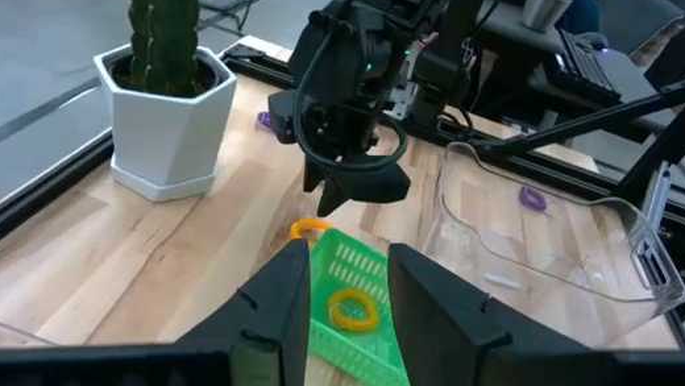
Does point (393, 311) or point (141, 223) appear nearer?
point (393, 311)

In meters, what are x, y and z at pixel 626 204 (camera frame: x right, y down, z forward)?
(0.469, 0.019, 0.731)

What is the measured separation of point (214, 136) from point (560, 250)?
509 mm

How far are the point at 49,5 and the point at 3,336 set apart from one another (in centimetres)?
349.6

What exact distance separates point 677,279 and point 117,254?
1.916 feet

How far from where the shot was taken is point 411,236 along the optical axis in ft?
1.894

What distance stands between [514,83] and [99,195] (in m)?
0.972

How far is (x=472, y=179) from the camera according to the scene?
723 mm

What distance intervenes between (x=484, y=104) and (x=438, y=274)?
113.7 cm

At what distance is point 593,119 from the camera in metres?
0.714

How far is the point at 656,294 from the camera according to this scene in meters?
0.478

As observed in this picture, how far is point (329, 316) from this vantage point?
433 mm

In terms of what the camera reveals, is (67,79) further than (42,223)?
Yes

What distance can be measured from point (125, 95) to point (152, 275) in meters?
0.182

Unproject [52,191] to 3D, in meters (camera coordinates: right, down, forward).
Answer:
(-0.328, -0.001, 0.459)

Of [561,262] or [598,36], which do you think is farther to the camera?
[598,36]

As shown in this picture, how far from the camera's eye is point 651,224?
0.668 meters

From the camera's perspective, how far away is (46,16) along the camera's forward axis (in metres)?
2.784

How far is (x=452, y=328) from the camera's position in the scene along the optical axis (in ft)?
0.232

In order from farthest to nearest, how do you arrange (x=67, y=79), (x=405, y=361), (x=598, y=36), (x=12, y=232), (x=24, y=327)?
(x=67, y=79)
(x=598, y=36)
(x=12, y=232)
(x=24, y=327)
(x=405, y=361)

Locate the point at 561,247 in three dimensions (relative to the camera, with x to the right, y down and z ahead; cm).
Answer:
(32.0, 7.9, 64.4)

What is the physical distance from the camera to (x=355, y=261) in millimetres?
456

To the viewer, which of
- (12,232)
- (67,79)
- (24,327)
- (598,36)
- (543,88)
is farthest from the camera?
(67,79)
